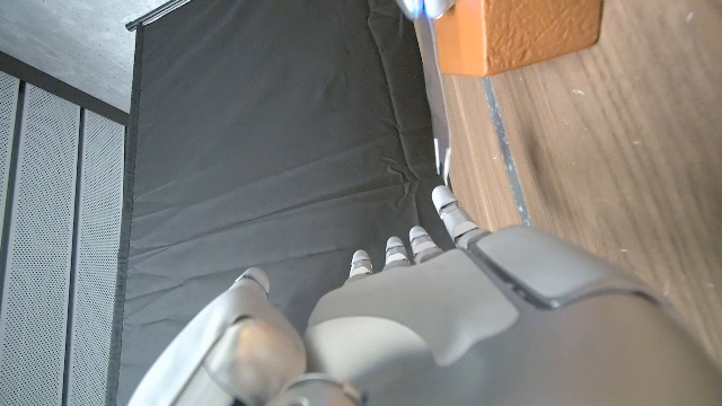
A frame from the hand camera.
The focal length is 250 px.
Which of pixel 67,272 and pixel 317,128 is at the front, depth-wise?
pixel 317,128

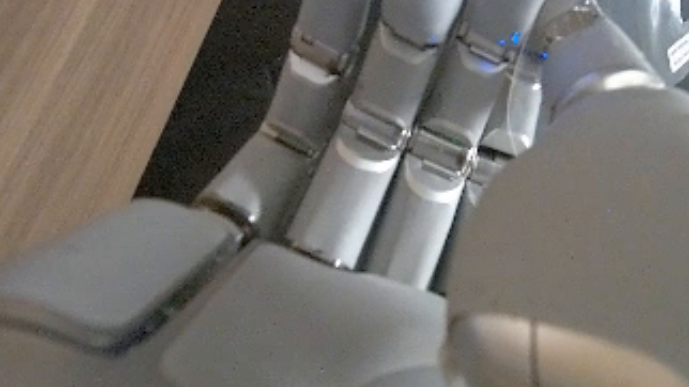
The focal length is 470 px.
Which of pixel 116,37 and pixel 225,63 is at the front, depth-wise?
pixel 116,37

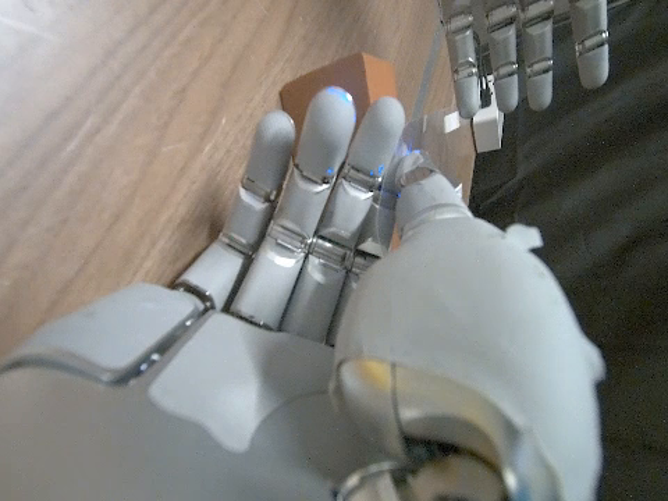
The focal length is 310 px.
Which of pixel 144,20 and pixel 667,54 is at the front, depth-wise?
pixel 144,20

